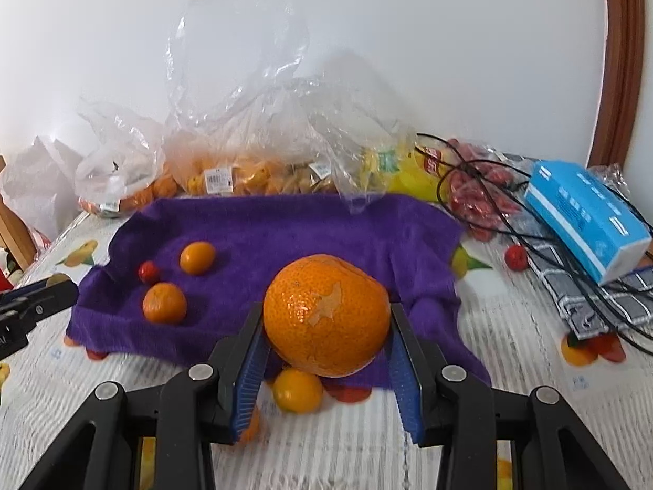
### Seen from the camera, does reaching the blue tissue pack from its left put the hand between the large orange mandarin @ (325, 312) and the blue tissue pack?
Yes.

### Viewing this photo on a small screen that starts at the top and scrolls down, which of the blue tissue pack or the large orange mandarin @ (325, 312) comes into view last?
The large orange mandarin.

### Counting the large orange mandarin @ (325, 312) and the blue tissue pack, how many lie further left in the image than the blue tissue pack: none or one?
One.

### Flicking between left and right images of a stereo camera here, which would appear to jump less: the large orange mandarin @ (325, 312) or the blue tissue pack?
The blue tissue pack.

### With two side-by-side cameras at this spot, which would have the bigger pixel offset between views: the blue tissue pack or the large orange mandarin @ (325, 312)?
The large orange mandarin.

